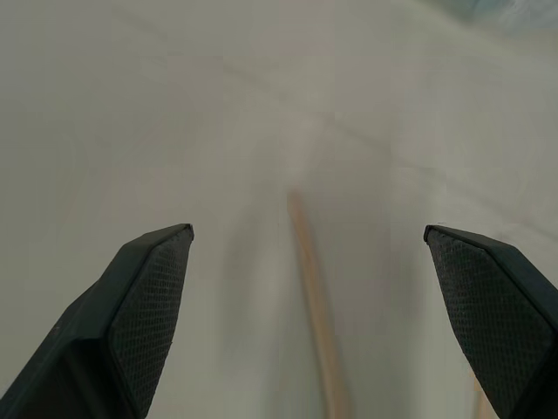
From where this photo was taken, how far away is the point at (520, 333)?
63 mm

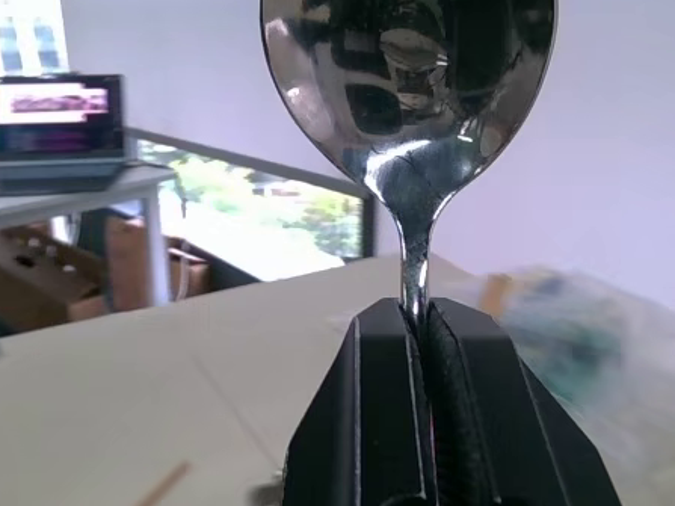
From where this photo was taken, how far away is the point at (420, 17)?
102 mm

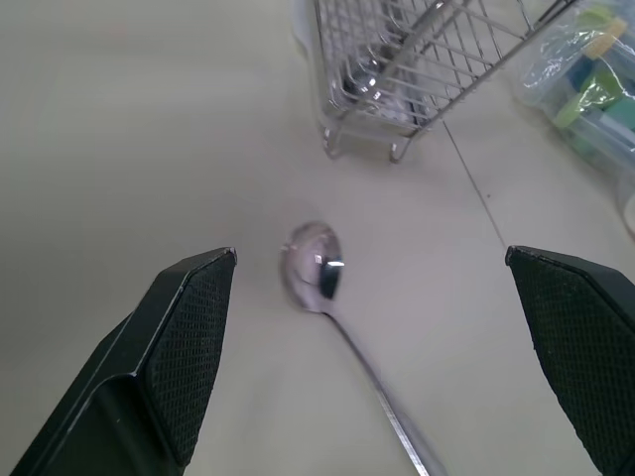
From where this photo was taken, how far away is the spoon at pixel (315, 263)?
226 mm

